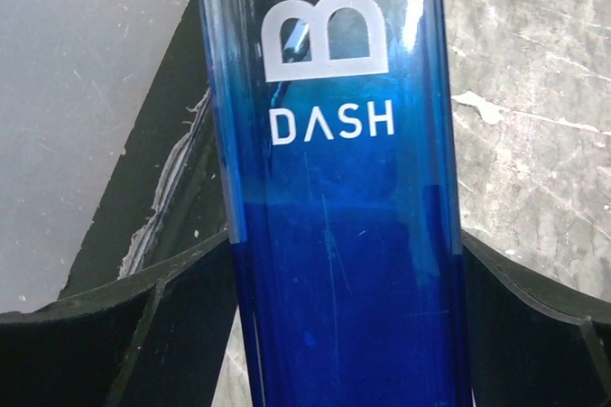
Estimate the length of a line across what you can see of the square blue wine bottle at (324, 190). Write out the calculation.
Physical size: about 5.8 cm
Opposite edges: (226, 198), (456, 180)
Apparent size = sqrt((456 - 226)^2 + (198 - 180)^2) = 231 px
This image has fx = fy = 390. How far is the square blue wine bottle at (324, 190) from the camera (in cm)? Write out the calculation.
Distance from the camera = focal length * physical size / apparent size = 390 * 5.8 / 231 = 9.8 cm
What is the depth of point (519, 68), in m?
0.246
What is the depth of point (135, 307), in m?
0.079
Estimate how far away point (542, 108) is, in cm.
23.8
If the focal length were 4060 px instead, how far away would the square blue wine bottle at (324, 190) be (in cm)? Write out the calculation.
Distance from the camera = focal length * physical size / apparent size = 4060 * 5.8 / 231 = 101.9 cm
